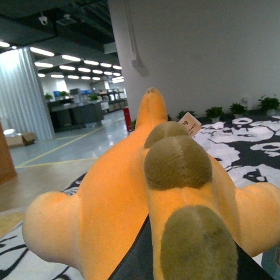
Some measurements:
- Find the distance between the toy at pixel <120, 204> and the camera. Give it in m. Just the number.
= 0.123
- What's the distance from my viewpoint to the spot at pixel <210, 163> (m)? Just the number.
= 0.076
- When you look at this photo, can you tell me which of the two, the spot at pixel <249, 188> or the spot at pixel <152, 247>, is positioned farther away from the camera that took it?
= spot at pixel <249, 188>
